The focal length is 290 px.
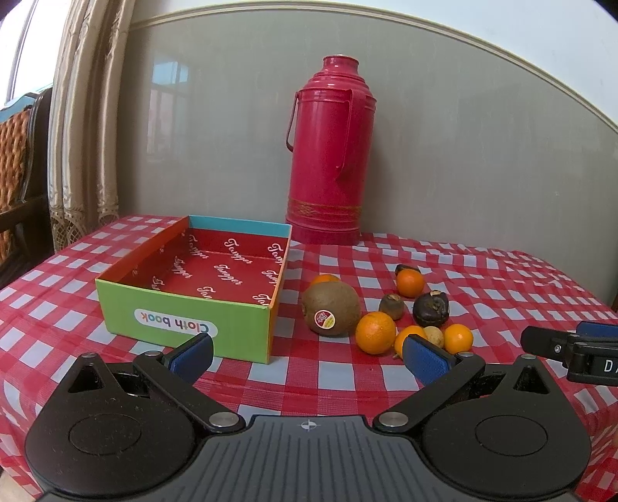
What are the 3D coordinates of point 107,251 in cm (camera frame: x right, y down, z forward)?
(-33.7, -2.5, 39.7)

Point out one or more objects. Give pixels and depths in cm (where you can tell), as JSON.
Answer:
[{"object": "tall red thermos", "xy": [330, 155], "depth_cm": 45.8}, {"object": "empty colourful cardboard box", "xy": [185, 321], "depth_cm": 21.5}, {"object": "small kiwi", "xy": [392, 306]}, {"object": "big brown kiwi", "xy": [331, 307], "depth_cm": 26.8}, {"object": "wooden chair", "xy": [17, 162]}, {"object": "small tan fruit", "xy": [433, 335]}]

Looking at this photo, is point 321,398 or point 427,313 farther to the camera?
point 427,313

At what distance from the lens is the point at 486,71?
497 millimetres

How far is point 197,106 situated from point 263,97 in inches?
6.36

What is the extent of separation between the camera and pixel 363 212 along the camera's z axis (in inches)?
25.62

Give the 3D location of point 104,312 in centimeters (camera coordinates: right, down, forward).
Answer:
(-19.0, 4.3, 21.8)

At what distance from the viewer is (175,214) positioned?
26.18 inches

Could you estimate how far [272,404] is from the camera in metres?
0.195

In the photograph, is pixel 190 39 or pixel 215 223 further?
pixel 190 39

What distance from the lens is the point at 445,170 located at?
605 millimetres

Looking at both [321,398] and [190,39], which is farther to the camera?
[190,39]

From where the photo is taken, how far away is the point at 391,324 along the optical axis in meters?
0.253

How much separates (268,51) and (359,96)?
31.3 centimetres

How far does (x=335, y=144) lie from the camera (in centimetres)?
44.9

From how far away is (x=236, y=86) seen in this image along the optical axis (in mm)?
551

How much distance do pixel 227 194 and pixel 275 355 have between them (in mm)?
497

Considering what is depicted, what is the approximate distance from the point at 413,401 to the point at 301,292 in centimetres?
29.7
